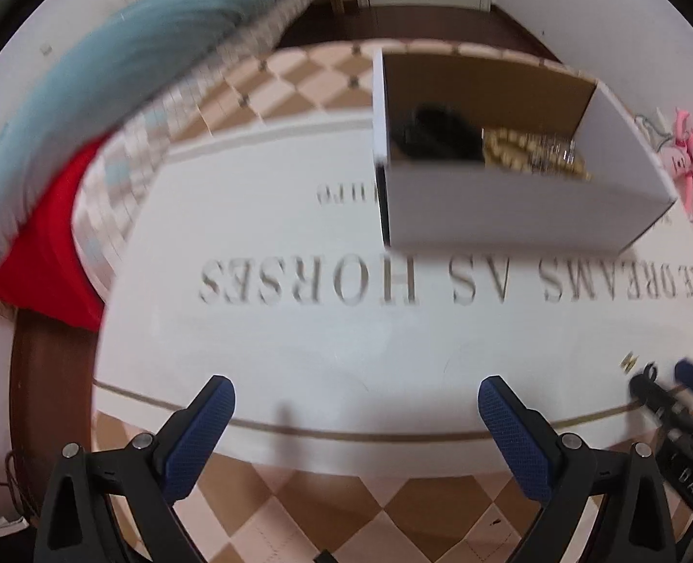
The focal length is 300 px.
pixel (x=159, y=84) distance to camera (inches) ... 10.8
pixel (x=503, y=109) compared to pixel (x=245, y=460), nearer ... pixel (x=245, y=460)
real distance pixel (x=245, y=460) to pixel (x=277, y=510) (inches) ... 1.4
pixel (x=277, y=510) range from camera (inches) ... 4.9
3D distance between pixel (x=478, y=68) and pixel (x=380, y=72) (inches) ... 3.1
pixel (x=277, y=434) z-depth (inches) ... 5.6
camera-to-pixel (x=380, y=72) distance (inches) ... 5.4
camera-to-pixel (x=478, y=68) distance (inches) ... 6.0
